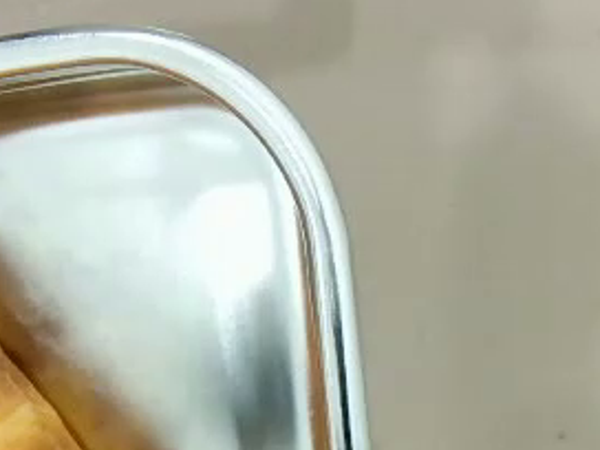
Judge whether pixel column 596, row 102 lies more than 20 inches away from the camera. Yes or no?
no
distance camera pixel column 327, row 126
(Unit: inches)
approx. 10.5 inches
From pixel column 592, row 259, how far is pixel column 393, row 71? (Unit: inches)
approx. 3.6 inches
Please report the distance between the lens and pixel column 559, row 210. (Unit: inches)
approx. 10.2 inches
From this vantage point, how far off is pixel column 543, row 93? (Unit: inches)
approx. 10.0 inches
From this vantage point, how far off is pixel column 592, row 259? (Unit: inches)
approx. 10.2 inches
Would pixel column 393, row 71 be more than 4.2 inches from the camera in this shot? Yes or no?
yes
